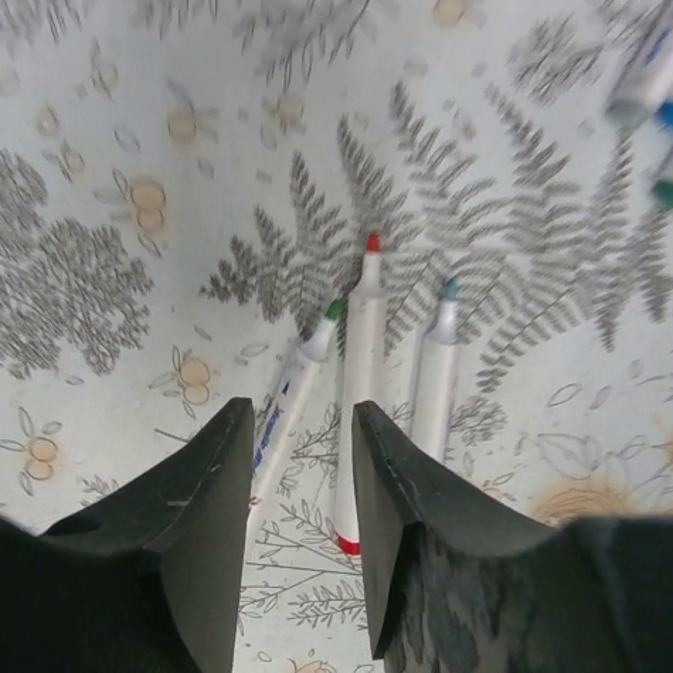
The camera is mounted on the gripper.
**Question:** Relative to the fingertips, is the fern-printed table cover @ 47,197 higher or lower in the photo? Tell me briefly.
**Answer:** The fern-printed table cover @ 47,197 is higher in the photo.

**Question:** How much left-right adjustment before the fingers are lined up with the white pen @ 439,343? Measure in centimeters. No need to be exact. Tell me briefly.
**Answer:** Maybe 4 cm to the right.

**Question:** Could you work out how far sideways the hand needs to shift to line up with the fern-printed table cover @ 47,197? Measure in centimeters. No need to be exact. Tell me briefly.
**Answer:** For the fern-printed table cover @ 47,197: 8 cm to the left.

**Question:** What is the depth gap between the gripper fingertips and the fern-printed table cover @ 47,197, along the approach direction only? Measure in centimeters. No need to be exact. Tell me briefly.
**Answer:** Approximately 8 cm.

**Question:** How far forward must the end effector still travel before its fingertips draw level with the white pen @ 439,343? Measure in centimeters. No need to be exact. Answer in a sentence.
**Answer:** That'd be 5 cm.

